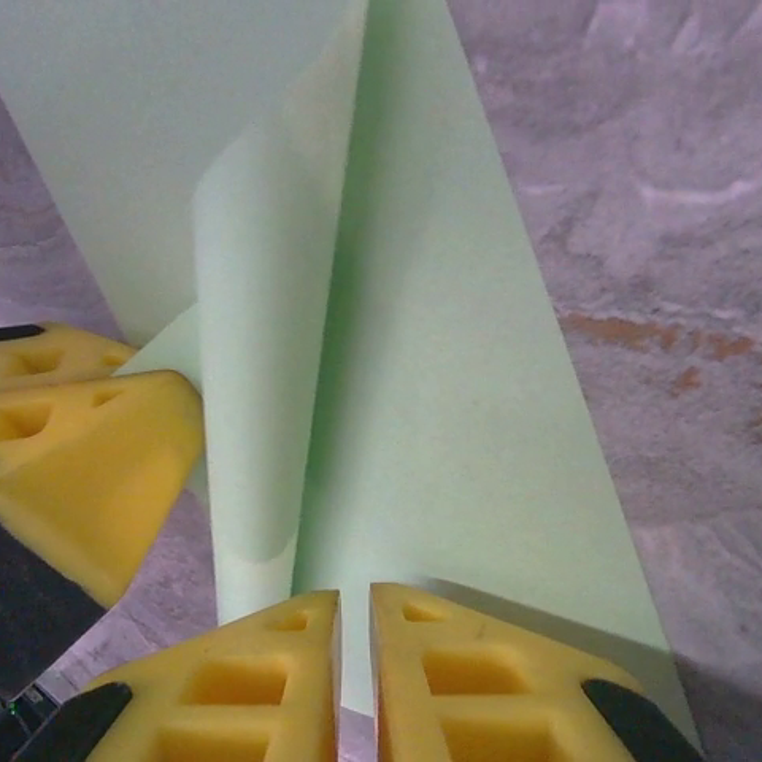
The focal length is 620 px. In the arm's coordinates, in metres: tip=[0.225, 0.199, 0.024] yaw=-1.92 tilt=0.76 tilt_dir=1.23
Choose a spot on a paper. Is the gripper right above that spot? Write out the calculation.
Paper: pixel (475, 397)
Going straight down, the gripper lands at: (403, 577)
Gap right in the image: about 0.011 m
Gap up in the image: about 0.037 m
Image right, in the arm's axes = (cos(yaw), sin(yaw)) = (cos(-1.92), sin(-1.92)) = (-0.342, -0.940)
Image up, in the arm's axes = (-sin(yaw), cos(yaw)) = (0.940, -0.342)
Move = gap right * image right + gap up * image up = 0.011 * (-0.342, -0.940) + 0.037 * (0.940, -0.342) = (0.031, -0.023) m
New position = tip + move = (0.225, 0.199) + (0.031, -0.023) = (0.256, 0.176) m
Length of the move = sqrt(0.031^2 + (-0.023)^2) = 0.039 m
Lined up (within 0.02 m)? 0.039 >= 0.02, so no
